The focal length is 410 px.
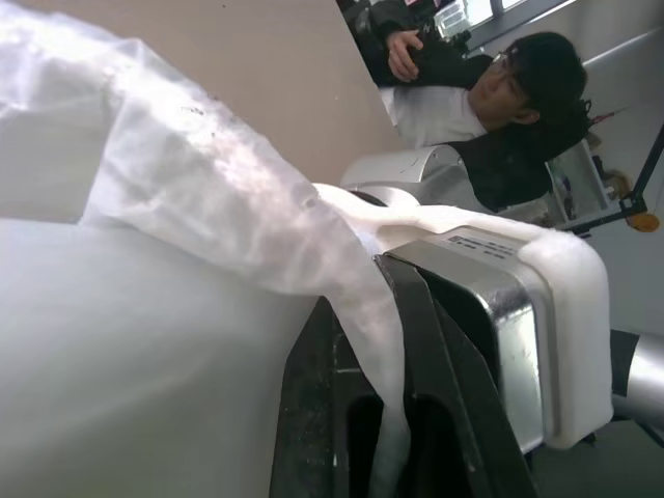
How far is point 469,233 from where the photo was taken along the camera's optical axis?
106 millimetres

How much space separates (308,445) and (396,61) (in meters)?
1.051

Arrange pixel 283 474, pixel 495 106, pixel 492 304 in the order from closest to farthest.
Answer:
pixel 283 474 < pixel 492 304 < pixel 495 106

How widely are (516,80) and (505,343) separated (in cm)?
104.5

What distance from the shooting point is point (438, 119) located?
110.1 cm

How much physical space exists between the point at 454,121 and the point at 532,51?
240 millimetres

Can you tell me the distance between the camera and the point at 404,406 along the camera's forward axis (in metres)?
0.061

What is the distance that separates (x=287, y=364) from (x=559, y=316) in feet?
0.182

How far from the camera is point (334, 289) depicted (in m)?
0.069

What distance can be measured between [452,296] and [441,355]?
0.074ft

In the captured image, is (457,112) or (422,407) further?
(457,112)

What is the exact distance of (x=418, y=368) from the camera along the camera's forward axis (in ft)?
0.201

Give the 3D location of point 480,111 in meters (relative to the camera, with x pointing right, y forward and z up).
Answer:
(0.385, 1.054, 0.358)

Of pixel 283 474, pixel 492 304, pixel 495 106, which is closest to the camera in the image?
pixel 283 474

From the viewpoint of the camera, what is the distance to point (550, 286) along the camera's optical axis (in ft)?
0.271

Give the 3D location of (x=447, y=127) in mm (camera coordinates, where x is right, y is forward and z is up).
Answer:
(311, 1099, 331)

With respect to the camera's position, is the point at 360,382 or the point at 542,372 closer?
the point at 360,382

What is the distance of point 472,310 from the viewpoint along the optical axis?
79 millimetres

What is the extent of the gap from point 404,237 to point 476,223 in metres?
0.021

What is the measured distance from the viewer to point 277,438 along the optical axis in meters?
0.057

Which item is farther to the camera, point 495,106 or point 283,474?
point 495,106

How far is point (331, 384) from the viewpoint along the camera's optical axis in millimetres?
60

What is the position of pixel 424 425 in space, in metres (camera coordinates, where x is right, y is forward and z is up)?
(0.014, 0.060, -0.026)
